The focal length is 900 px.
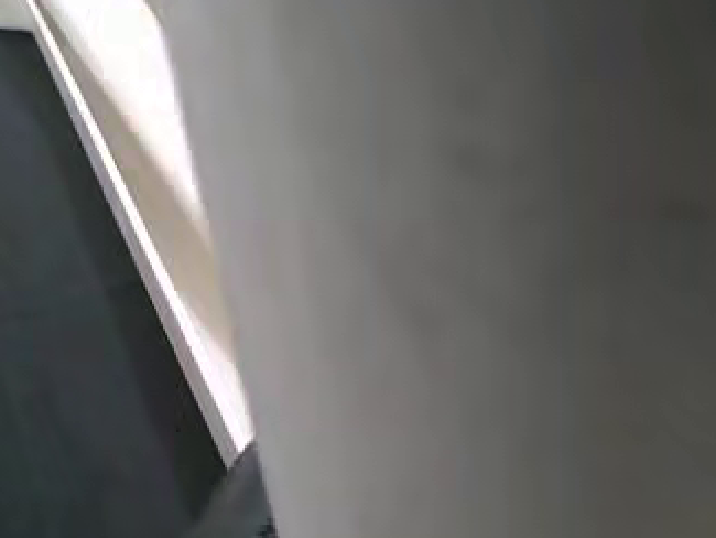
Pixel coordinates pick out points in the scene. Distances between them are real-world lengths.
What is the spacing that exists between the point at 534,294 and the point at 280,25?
18mm

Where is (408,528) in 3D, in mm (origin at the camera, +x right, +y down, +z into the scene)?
(3, 16, 54)

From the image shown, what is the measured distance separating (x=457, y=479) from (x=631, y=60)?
0.025 metres

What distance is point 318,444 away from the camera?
0.180 ft

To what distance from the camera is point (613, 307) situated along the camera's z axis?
0.142 ft

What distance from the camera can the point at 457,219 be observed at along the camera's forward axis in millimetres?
43

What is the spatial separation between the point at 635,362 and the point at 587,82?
0.048 ft

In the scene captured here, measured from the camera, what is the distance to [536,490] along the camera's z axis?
0.049 m

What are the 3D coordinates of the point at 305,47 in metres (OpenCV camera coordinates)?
(-0.002, -0.010, 0.043)

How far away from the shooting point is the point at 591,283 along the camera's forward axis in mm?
43

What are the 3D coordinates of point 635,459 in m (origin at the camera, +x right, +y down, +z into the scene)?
(0.015, 0.010, 0.047)

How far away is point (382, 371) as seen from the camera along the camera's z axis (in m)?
0.049

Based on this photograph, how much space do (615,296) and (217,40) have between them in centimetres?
2.4

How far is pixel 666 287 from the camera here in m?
0.042

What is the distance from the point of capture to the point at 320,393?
53mm

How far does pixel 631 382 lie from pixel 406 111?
18mm

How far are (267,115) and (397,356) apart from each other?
0.014m

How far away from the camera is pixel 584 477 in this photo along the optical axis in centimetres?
4.8
